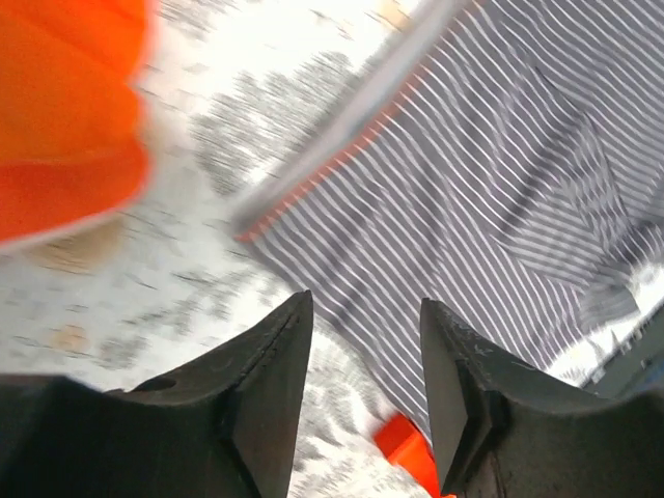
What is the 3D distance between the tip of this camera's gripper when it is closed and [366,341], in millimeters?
127

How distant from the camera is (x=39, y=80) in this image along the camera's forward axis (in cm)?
15.8

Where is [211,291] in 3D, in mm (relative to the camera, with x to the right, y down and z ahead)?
(-60, 21, 230)

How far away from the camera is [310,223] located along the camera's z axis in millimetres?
237

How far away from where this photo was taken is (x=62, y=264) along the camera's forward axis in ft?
0.674

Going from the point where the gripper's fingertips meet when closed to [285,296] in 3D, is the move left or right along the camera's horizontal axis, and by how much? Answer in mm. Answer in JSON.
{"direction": "left", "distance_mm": 37}

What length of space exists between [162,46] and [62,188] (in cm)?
7.2

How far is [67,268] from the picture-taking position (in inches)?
8.14

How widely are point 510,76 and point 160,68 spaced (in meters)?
0.185

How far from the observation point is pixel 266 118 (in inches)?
8.47

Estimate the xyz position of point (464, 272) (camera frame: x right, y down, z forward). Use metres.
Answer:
(0.085, 0.015, 0.279)

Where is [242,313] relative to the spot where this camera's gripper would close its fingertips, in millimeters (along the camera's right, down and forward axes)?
(-59, 14, 90)

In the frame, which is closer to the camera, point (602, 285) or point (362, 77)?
point (362, 77)

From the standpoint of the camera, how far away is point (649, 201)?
319 millimetres

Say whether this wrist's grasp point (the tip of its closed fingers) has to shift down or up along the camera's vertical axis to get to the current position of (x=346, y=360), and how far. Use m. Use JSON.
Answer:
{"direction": "down", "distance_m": 0.047}

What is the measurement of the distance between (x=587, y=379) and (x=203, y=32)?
1.220 ft

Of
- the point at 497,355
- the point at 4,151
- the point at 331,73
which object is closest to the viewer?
the point at 497,355

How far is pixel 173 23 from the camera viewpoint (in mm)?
193

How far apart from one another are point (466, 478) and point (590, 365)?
0.339m

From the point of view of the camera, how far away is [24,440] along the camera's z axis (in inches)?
1.30

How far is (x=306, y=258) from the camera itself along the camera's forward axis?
0.242m

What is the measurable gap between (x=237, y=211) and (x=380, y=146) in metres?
0.081

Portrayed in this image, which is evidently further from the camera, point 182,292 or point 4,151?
point 182,292

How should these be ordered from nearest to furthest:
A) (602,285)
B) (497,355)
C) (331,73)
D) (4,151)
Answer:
(497,355)
(4,151)
(331,73)
(602,285)

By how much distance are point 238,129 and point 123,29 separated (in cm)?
6.1

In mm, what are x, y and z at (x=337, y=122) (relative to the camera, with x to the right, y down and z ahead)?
(3, -63, 226)

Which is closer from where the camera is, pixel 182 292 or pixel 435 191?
pixel 182 292
